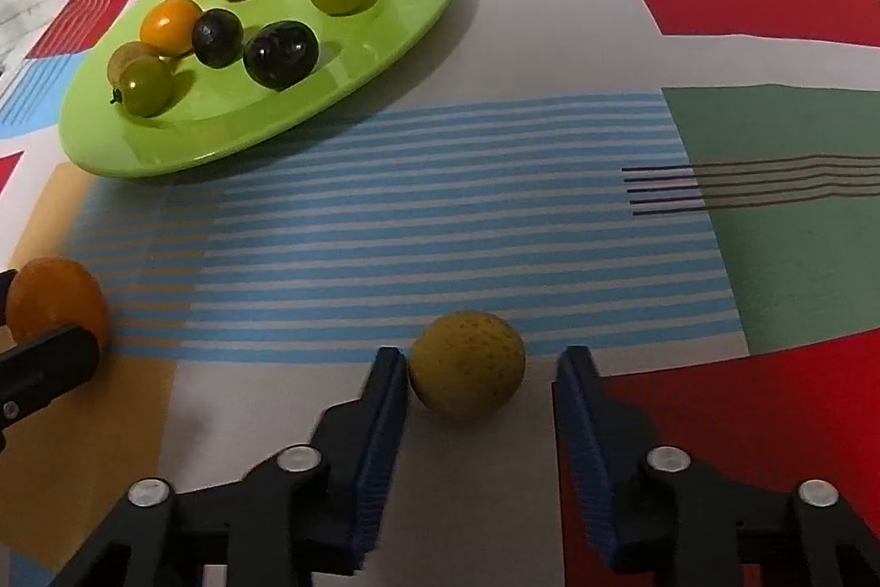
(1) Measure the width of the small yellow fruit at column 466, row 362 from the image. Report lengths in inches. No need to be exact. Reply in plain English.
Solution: A gripper closing on the small yellow fruit at column 466, row 362 needs an opening of about 1 in.
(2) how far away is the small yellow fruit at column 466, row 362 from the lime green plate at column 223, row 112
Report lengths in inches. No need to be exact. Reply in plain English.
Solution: The lime green plate at column 223, row 112 and the small yellow fruit at column 466, row 362 are 6 in apart.
